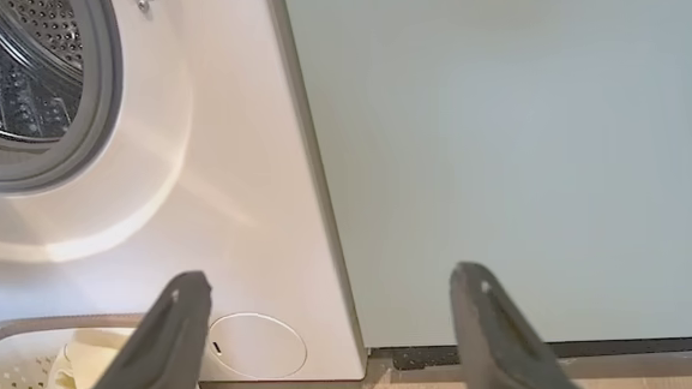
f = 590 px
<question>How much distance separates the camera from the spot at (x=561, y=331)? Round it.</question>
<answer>About 58 cm.</answer>
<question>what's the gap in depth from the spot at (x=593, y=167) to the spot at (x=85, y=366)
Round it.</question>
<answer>About 12 cm.</answer>
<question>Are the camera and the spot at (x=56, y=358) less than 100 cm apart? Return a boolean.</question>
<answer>True</answer>
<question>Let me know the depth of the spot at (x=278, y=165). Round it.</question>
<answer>About 49 cm.</answer>
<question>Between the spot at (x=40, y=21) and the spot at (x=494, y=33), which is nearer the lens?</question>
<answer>The spot at (x=494, y=33).</answer>
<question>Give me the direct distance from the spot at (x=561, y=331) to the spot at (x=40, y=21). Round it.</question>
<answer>About 61 cm.</answer>
